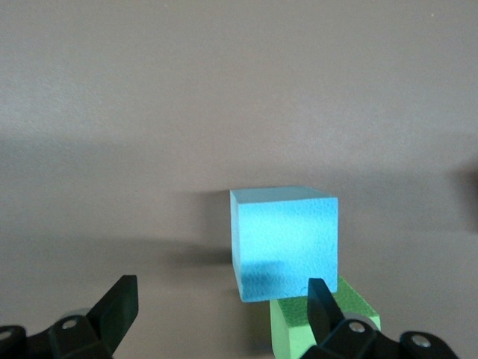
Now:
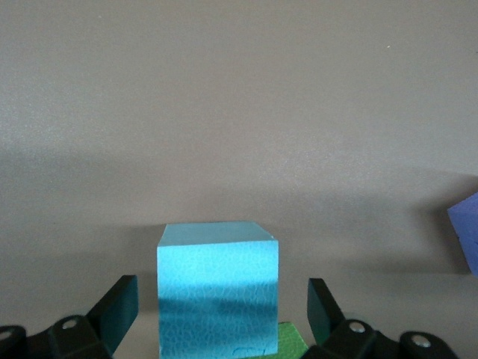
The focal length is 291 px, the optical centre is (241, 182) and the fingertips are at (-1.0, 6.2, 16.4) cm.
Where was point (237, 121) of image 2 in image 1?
[289, 96]
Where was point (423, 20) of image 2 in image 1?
out of view
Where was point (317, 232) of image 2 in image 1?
[362, 194]
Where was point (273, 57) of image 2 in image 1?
[320, 33]
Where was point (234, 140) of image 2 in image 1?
[287, 113]
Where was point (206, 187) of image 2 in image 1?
[263, 156]
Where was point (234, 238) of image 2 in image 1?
[299, 196]
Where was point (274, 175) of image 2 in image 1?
[323, 144]
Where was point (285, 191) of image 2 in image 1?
[333, 158]
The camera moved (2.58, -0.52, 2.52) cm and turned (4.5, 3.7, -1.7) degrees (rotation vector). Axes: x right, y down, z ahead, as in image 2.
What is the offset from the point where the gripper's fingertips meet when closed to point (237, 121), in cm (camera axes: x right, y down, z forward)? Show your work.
Same point in image 1: (289, 96)
Lens distortion: small
Corrected for the turn = (289, 96) rotated by (-4.5, -3.7, 1.7) degrees = (271, 122)
Shift in x = 271 - 237 = 34 px
Pixels from centre = 271 - 241 = 30 px
Depth = (focal length * move right - pixels from centre * move ahead) / shift = (291 * 2.58 - 30 * 2.52) / 34 = (750.78 - 75.6) / 34 = 675.18 / 34 = 19.9 cm
Right of the camera = (x - centre x) * depth / focal length = (237 - 241) * 19.9 / 291 = -0.3 cm
Down from the camera = (y - centre y) * depth / focal length = (121 - 182) * 19.9 / 291 = -4.2 cm
Offset = (right, down, depth) - fingertips = (-0.3, -4.2, 19.9) - (-1.0, 6.2, 16.4) = (0.7, -10.4, 3.5) cm
Between the fingers? no
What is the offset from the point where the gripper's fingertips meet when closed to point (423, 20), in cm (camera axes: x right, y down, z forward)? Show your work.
Same point in image 1: out of view, so can't triangulate
Estimated depth: about 22.0 cm
Right of the camera: about 14.0 cm
Down from the camera: about -12.4 cm
Offset = (right, down, depth) - fingertips = (14.0, -12.4, 22.0) - (-1.0, 6.2, 16.4) = (15.0, -18.6, 5.6) cm
Between the fingers? no
